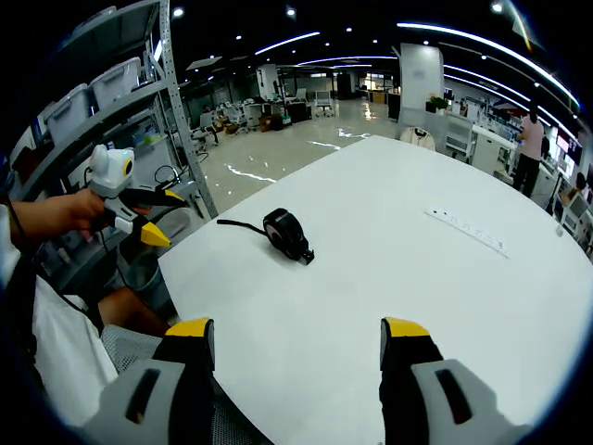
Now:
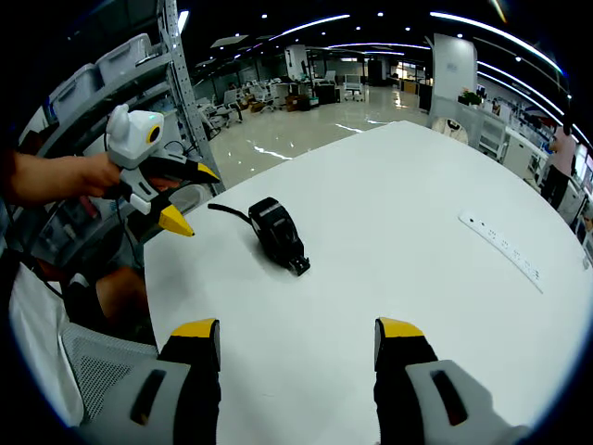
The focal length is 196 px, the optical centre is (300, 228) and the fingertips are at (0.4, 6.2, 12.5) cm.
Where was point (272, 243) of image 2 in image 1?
[287, 241]
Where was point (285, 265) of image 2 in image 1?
[296, 258]
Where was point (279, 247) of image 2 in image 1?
[292, 244]
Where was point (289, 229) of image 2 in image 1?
[298, 230]
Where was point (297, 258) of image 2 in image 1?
[304, 251]
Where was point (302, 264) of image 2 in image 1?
[309, 255]
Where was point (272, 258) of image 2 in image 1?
[286, 254]
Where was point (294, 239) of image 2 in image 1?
[301, 237]
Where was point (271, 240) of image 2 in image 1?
[286, 239]
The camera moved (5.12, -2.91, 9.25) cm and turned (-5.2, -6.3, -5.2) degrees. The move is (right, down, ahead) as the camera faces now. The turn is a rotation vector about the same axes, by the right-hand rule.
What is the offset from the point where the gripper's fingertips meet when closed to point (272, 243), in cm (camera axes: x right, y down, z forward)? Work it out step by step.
In image 1: (287, 241)
Lens distortion: small
Corrected for the turn = (287, 241) rotated by (5.2, 6.3, 5.2) degrees = (308, 223)
Parallax in x = 308 - 272 = 36 px
Pixels from centre = 308 - 300 = 8 px
Depth = (focal length · move right - pixels from centre · move ahead) / parallax = (196 · 5.12 - 8 · 9.25) / 36 = (1003.52 - 74) / 36 = 929.52 / 36 = 25.8 cm
Right of the camera = (x - centre x) · depth / focal length = (272 - 300) · 25.8 / 196 = -3.7 cm
Down from the camera = (y - centre y) · depth / focal length = (243 - 228) · 25.8 / 196 = 2.0 cm
From the fingertips = (right, down, depth) - fingertips = (-3.7, 2.0, 25.8) - (0.4, 6.2, 12.5) = (-4.1, -4.2, 13.3) cm
Is that point where the fingertips would close? no
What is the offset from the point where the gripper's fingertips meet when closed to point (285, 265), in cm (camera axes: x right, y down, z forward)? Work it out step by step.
In image 1: (296, 258)
Lens distortion: small
Corrected for the turn = (296, 258) rotated by (5.2, 6.3, 5.2) degrees = (316, 241)
Parallax in x = 316 - 285 = 31 px
Pixels from centre = 316 - 300 = 16 px
Depth = (focal length · move right - pixels from centre · move ahead) / parallax = (196 · 5.12 - 16 · 9.25) / 31 = (1003.52 - 148) / 31 = 855.52 / 31 = 27.6 cm
Right of the camera = (x - centre x) · depth / focal length = (285 - 300) · 27.6 / 196 = -2.1 cm
Down from the camera = (y - centre y) · depth / focal length = (265 - 228) · 27.6 / 196 = 5.2 cm
From the fingertips = (right, down, depth) - fingertips = (-2.1, 5.2, 27.6) - (0.4, 6.2, 12.5) = (-2.5, -1.0, 15.1) cm
Is that point where the fingertips would close? no
